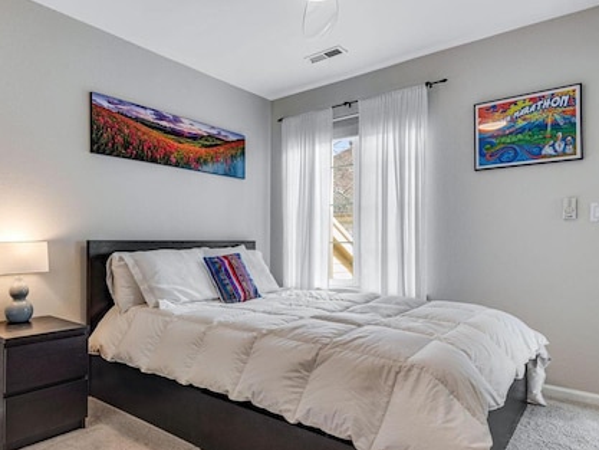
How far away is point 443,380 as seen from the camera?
151 centimetres

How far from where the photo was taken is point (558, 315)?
3148 millimetres

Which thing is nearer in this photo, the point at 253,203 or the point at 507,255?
the point at 507,255

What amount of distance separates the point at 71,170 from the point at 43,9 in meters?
1.03

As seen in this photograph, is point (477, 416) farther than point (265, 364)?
No

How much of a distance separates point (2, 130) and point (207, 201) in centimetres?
178

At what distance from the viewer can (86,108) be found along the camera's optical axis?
2.87 m

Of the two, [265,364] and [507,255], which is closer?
[265,364]

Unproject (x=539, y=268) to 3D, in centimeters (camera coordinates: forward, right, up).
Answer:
(322, 166, -32)

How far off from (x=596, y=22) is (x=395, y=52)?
1.26 metres

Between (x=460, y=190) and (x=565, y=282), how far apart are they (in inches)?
37.4

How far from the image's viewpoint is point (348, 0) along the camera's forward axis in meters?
2.85

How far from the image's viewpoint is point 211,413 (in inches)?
77.6

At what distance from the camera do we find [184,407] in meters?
2.09

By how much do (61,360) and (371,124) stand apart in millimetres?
3070

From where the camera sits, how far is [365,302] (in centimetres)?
285

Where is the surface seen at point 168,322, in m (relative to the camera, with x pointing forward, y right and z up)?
(2.33, -0.76, -0.57)

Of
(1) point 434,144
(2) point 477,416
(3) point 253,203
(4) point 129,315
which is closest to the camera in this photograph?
(2) point 477,416

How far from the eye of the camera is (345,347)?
1745mm

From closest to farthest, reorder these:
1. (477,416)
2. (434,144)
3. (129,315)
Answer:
(477,416)
(129,315)
(434,144)

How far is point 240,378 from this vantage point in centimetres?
188

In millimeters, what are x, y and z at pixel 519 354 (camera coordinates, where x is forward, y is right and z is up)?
(2264, 1088, -661)

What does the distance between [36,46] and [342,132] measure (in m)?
2.63
